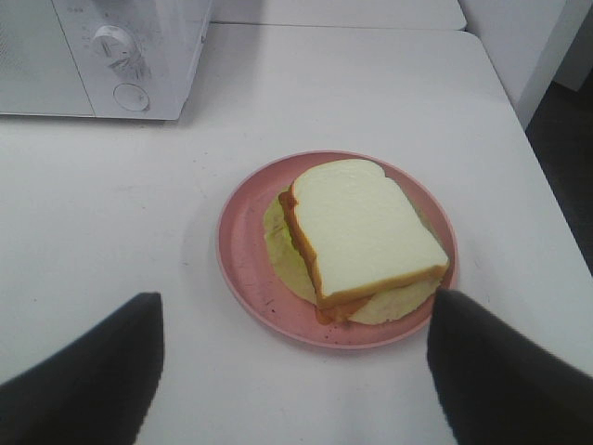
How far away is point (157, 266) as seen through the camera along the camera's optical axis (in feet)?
1.365

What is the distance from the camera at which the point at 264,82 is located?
59.0 cm

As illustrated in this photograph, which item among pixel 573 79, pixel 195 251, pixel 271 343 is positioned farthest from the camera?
pixel 573 79

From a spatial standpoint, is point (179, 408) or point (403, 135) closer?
point (179, 408)

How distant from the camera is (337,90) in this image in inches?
22.96

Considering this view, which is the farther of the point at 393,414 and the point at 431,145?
the point at 431,145

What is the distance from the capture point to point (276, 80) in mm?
593

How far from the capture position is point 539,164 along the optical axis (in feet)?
1.678

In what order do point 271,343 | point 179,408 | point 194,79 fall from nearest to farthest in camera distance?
point 179,408, point 271,343, point 194,79

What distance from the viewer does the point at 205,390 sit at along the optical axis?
0.350m

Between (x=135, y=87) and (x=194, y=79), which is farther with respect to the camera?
(x=194, y=79)

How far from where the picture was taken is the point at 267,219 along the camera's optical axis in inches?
16.68

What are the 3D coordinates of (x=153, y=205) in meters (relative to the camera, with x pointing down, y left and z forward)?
(-0.017, 0.141, 0.458)

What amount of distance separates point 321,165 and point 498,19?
1.247ft

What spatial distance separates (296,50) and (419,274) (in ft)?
1.319

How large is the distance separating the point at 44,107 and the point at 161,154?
13.6cm

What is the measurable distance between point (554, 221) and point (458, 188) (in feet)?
0.309

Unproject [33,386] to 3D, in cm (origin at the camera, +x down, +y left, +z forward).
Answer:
(2.6, 4.2, 7.6)

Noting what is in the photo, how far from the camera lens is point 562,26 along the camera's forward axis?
0.492 metres

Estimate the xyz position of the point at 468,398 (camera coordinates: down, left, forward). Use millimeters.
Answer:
(37, -36, 101)

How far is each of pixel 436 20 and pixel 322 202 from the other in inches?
17.99

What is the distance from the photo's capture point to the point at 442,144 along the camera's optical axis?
52.5 cm
